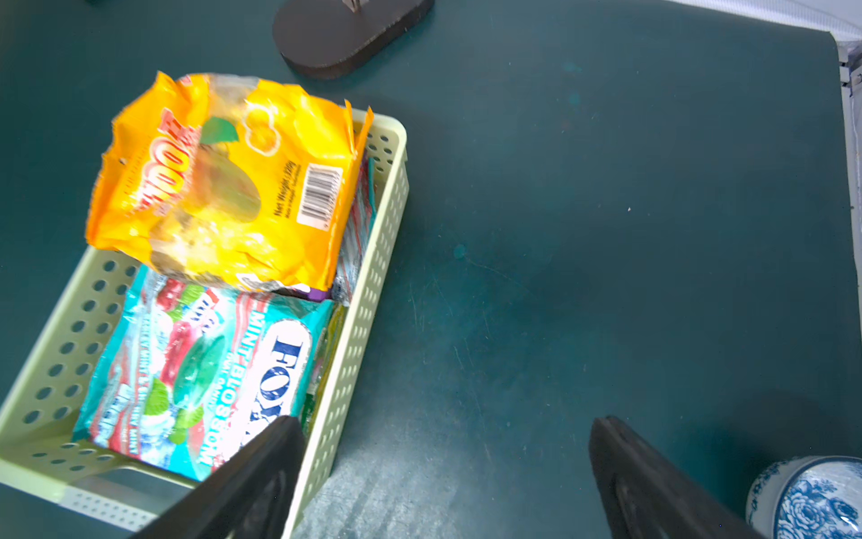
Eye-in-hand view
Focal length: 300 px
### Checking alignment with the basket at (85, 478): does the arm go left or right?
left

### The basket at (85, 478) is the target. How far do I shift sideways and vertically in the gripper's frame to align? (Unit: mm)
left 230, down 114

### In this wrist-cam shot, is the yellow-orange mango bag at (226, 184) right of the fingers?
No

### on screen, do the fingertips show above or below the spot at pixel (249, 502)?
Above

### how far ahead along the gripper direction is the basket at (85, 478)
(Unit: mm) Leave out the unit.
52

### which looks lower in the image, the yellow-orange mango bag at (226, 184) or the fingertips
The fingertips

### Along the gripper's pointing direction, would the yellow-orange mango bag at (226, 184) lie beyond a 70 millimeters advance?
Yes

